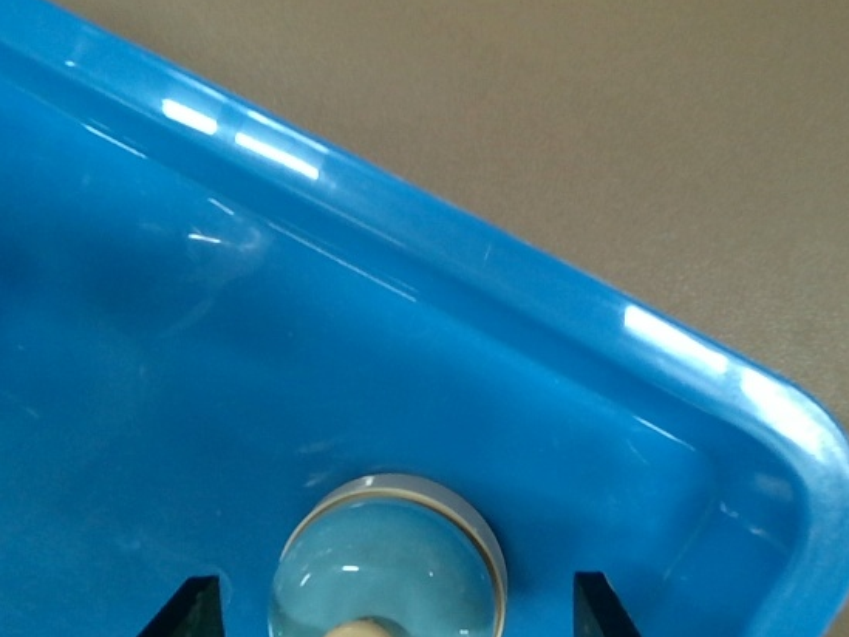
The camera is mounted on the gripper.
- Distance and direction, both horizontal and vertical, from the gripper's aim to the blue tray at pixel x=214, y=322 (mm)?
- 53 mm left, 71 mm up
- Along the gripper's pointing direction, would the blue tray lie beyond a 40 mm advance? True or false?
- False
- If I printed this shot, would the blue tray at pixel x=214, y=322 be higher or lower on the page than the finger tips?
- Higher
